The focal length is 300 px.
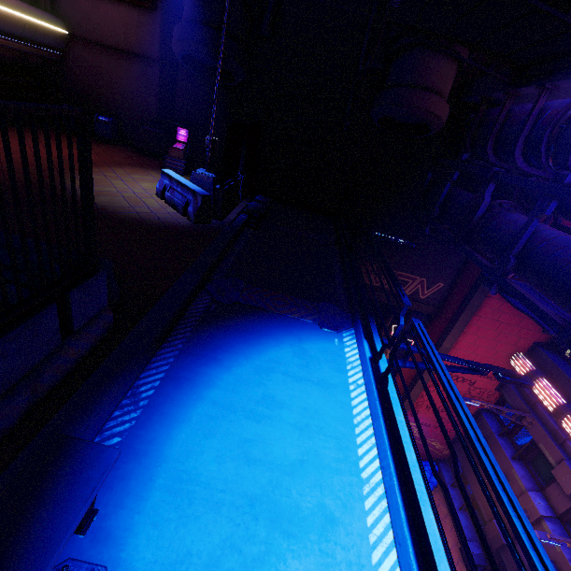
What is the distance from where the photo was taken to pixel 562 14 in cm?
494

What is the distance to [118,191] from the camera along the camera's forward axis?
9.38 metres

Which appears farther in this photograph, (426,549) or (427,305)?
(427,305)

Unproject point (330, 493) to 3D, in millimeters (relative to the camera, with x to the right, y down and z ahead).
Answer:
(485, 2265, 3275)

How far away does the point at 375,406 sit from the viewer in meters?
4.38

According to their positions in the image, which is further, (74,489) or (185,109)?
(185,109)

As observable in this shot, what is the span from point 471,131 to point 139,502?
1349 cm

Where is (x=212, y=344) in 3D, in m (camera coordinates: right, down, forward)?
(-1.17, 0.94, 4.78)

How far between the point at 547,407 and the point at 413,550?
14784mm

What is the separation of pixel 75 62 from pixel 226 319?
17.5 meters

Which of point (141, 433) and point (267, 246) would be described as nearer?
point (141, 433)

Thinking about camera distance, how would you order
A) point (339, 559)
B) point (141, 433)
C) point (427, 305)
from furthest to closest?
point (427, 305) → point (141, 433) → point (339, 559)

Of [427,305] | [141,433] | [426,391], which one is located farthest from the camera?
[427,305]

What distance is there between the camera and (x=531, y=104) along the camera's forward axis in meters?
8.68

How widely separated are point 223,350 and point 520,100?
40.2 feet

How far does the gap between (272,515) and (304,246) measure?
7587 millimetres

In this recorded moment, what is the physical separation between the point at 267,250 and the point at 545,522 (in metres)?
15.0

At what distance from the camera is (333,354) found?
5318 millimetres

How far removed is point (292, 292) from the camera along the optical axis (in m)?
6.89

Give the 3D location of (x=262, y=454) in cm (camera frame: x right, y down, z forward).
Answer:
(-27, 194, 345)

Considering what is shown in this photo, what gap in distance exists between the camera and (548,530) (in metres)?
11.6

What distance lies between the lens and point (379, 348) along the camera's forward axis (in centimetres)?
559

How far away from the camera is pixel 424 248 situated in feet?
47.7
